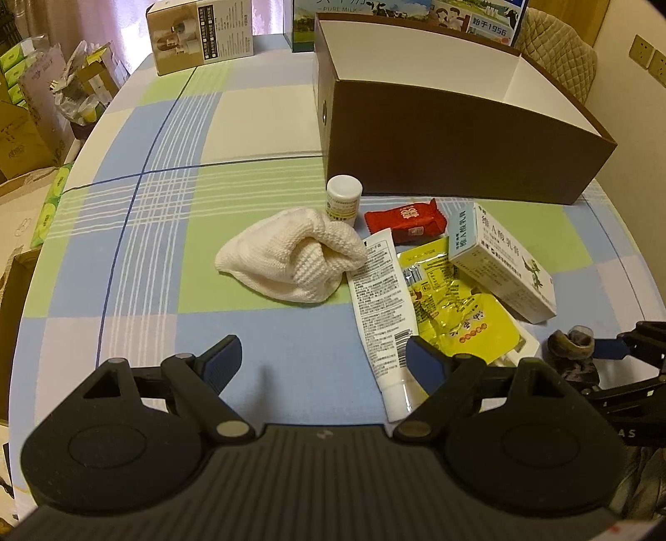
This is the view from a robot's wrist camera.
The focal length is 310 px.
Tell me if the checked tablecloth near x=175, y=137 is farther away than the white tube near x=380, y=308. yes
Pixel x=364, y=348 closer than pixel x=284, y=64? yes
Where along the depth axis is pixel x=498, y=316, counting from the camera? 176mm
